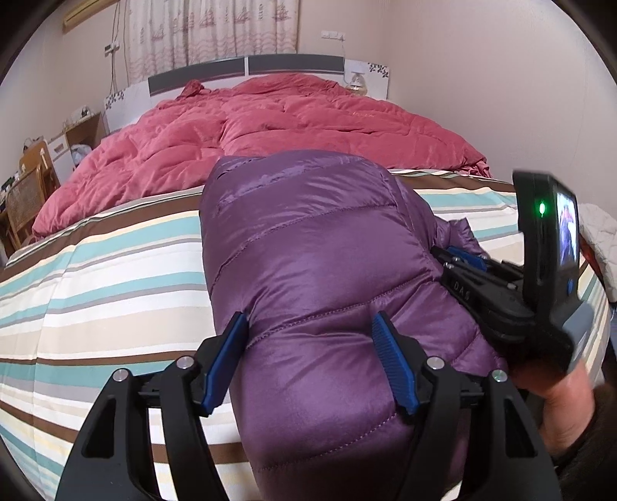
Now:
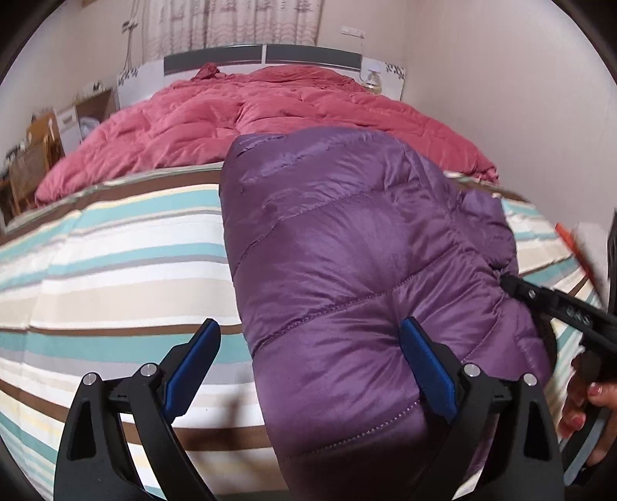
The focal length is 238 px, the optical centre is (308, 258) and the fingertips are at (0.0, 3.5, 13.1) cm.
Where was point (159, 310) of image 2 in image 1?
[148, 339]
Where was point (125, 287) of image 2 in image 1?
[119, 318]
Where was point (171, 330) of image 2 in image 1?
[159, 357]
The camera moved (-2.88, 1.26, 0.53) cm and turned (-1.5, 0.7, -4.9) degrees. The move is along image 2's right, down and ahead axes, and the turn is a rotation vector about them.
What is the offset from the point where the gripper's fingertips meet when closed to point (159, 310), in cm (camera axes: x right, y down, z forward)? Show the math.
In image 1: (148, 339)
Lens distortion: too large to triangulate
Depth by eye: about 16.9 cm
Right of the camera: about -12.7 cm
Down from the camera: about 4.4 cm
From the fingertips = (right, down, depth) - fingertips = (-12.7, 4.4, 16.9) - (0.0, 3.5, 13.1) = (-12.7, 0.9, 3.8) cm
Between the fingers? no
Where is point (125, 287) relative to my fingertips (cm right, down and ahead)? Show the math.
In image 1: (119, 318)
Lens distortion: too large to triangulate
Depth by eye: about 17.6 cm
Right of the camera: about -17.6 cm
Down from the camera: about 2.7 cm
From the fingertips = (right, down, depth) - fingertips = (-17.6, 2.7, 17.6) - (0.0, 3.5, 13.1) = (-17.6, -0.8, 4.5) cm
Between the fingers? no
